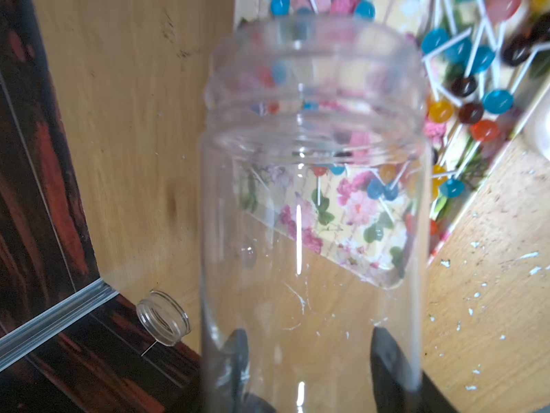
How much farther from the camera is the point at (x=505, y=286) than the point at (x=468, y=67)? Tell me briefly.
Answer: Roughly 0.041 m.
Given the point at (x=119, y=148) and the point at (x=190, y=358), return the one closer to the camera. Tell me briefly.
Answer: Looks like the point at (x=119, y=148).
When you look at this picture and think about how far things are from the camera, which would you say is nearer, the point at (x=36, y=138) or the point at (x=140, y=25)? Tell me briefly.
Answer: Going with the point at (x=140, y=25).
How far do you reckon the point at (x=468, y=67) is from the point at (x=505, y=286)? Tell me briefly.
Answer: Close to 0.167 m.
How much is the distance from the point at (x=140, y=25) to the point at (x=190, y=358)? Tell me briefly.
Answer: My estimate is 0.622 m.
How far into the scene is the point at (x=468, y=289), counting from the camera? Tell me briefly.
Answer: 0.185 m, roughly.
